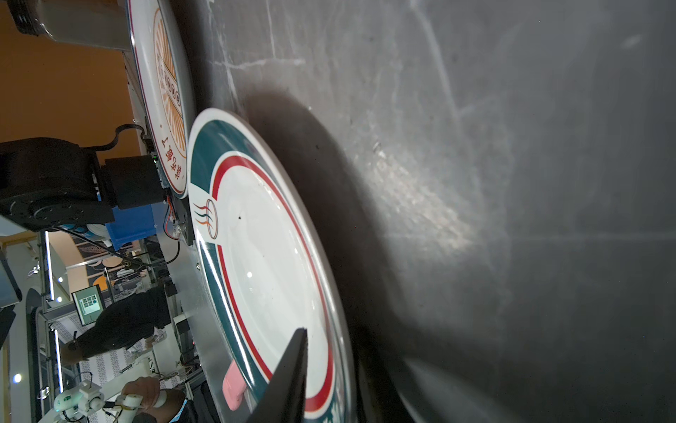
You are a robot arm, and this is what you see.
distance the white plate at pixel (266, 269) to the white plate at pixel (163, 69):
21 cm
